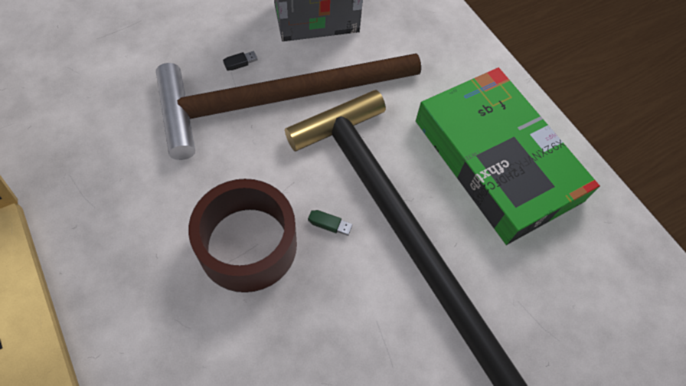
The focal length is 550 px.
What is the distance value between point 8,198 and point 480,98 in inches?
19.03

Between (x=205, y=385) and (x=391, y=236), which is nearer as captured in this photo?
(x=205, y=385)

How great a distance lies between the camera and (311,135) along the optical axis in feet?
1.872

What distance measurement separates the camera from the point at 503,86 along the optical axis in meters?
0.592

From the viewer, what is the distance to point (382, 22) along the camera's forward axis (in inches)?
26.65

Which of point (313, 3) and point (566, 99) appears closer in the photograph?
point (313, 3)

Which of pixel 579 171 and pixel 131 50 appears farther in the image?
pixel 131 50

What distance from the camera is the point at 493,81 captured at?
1.949 ft

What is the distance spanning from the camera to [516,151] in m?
0.554

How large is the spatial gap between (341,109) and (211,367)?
0.936ft

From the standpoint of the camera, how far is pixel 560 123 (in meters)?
0.618

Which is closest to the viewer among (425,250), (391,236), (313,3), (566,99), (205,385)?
(205,385)

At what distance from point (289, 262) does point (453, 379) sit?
181 millimetres

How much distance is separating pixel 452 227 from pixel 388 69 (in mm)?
194

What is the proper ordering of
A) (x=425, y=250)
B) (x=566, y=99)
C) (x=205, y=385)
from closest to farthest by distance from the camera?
(x=205, y=385)
(x=425, y=250)
(x=566, y=99)

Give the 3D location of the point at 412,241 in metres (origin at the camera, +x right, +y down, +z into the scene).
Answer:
(0.066, 0.046, 0.518)

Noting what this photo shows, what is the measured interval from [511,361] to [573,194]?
0.175 meters

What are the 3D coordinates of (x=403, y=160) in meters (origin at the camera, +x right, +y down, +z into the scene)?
(0.065, -0.035, 0.587)

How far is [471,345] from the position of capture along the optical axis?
0.482 m

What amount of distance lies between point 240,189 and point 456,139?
22.2cm

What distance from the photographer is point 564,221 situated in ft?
1.843

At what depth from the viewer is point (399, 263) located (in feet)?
1.746

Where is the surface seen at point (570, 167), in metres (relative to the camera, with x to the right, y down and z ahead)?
(0.228, -0.026, 0.548)
